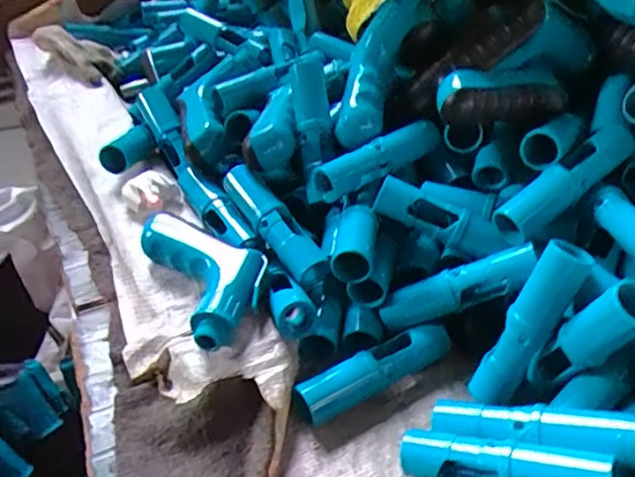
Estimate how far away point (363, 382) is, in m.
0.418
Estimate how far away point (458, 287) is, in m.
0.427
